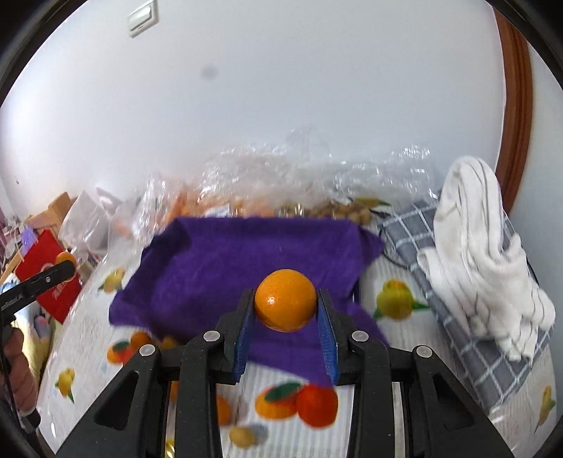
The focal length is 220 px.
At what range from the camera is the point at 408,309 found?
0.232 m

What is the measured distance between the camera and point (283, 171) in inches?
14.24

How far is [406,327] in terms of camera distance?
215 mm

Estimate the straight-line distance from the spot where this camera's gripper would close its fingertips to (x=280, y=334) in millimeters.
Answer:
124

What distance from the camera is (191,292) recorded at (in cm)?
28.9

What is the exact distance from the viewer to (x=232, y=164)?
372mm

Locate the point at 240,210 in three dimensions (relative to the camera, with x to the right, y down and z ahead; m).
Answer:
(-0.080, -0.051, 0.374)

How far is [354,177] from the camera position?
29.4cm

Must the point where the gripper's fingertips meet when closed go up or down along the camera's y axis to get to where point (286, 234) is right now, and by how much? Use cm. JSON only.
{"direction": "up", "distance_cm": 4.5}

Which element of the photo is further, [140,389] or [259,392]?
[259,392]

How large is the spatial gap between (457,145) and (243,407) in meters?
0.565

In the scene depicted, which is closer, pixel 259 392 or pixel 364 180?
pixel 259 392

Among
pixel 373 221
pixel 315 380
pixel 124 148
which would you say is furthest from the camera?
pixel 124 148

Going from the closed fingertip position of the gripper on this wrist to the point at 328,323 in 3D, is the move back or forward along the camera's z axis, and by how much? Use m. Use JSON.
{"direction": "back", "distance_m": 0.042}

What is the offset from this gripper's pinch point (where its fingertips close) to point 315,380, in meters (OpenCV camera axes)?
(0.029, 0.105, 0.054)

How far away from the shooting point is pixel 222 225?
36.6 cm

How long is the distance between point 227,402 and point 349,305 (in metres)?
0.173

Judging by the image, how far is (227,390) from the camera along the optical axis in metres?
0.187

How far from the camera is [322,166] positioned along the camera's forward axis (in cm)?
32.9

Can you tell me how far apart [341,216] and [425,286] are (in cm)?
18.0

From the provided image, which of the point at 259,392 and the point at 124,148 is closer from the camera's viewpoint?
the point at 259,392

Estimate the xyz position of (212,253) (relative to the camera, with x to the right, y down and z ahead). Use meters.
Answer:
(-0.122, 0.022, 0.348)

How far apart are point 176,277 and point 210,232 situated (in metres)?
0.103

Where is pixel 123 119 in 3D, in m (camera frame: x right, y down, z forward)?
(-0.418, -0.309, 0.375)

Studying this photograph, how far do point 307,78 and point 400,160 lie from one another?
0.701 ft

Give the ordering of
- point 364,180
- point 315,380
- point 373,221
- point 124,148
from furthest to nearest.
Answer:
point 124,148
point 373,221
point 364,180
point 315,380

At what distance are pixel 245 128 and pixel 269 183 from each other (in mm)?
129
